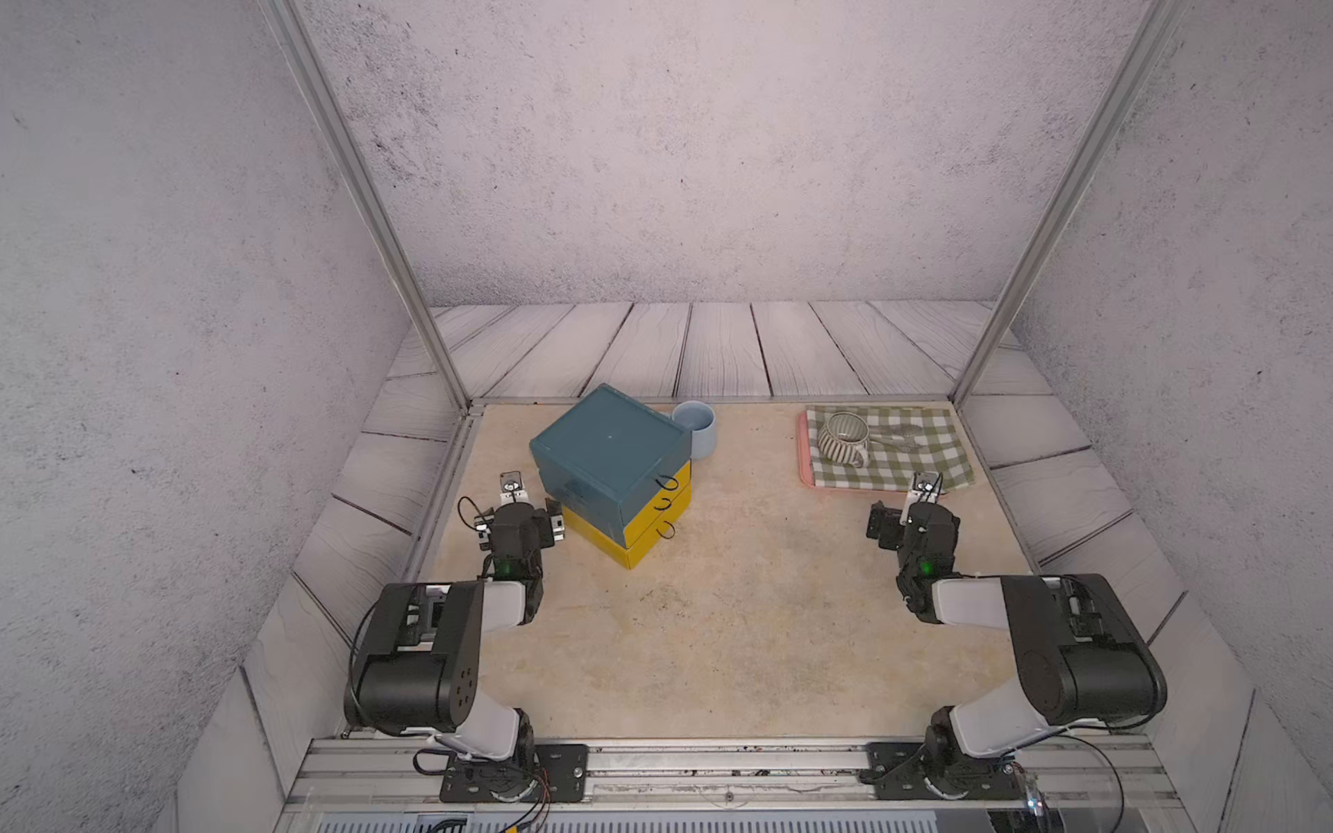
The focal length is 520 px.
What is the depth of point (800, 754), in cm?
77.1
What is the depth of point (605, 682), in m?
0.833
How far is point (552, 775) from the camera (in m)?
0.740
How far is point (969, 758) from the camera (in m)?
0.633
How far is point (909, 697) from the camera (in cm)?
81.8
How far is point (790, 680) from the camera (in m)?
0.832
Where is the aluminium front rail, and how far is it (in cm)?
(621, 777), 75.7 cm
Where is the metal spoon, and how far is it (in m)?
(907, 438), 1.153 m
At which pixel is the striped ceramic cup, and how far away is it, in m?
(844, 436), 1.142 m
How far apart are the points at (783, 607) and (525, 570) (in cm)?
44.4
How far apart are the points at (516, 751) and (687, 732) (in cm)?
26.0
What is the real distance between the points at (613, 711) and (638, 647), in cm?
10.3
